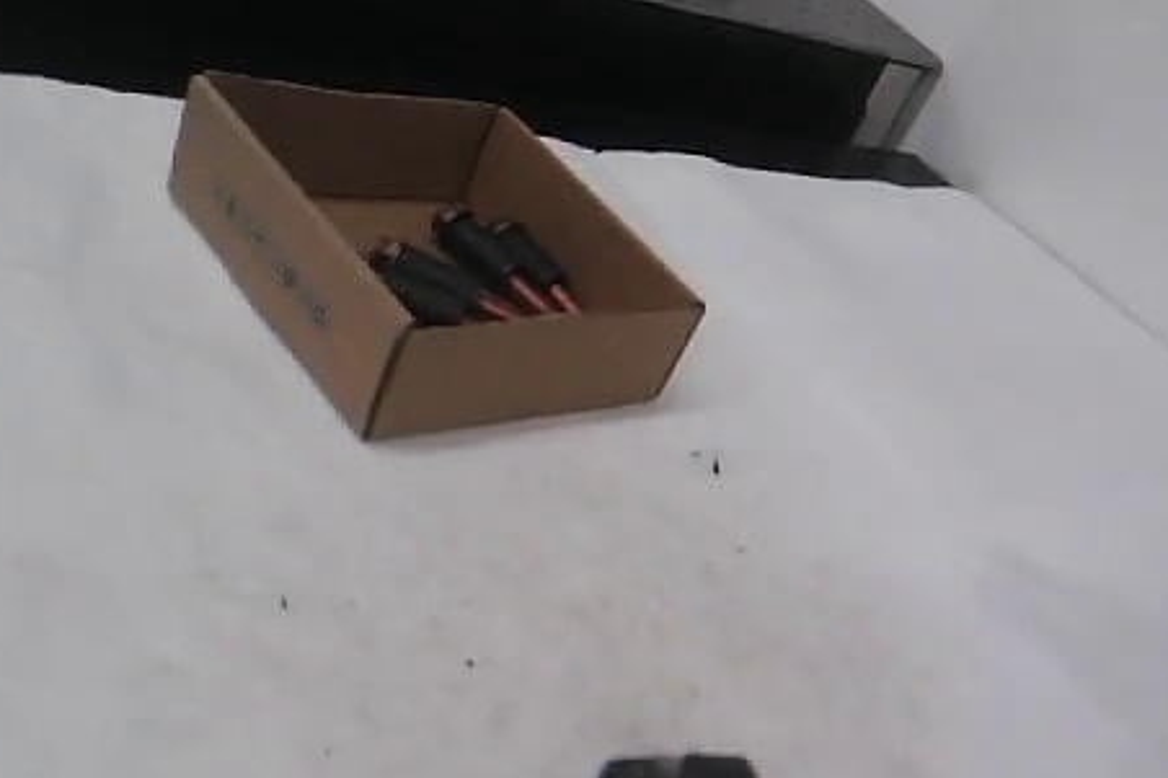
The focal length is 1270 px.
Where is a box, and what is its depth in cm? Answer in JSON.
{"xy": [525, 370], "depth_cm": 46.3}
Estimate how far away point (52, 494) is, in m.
0.364
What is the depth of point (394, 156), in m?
0.551
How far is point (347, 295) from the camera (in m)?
0.420
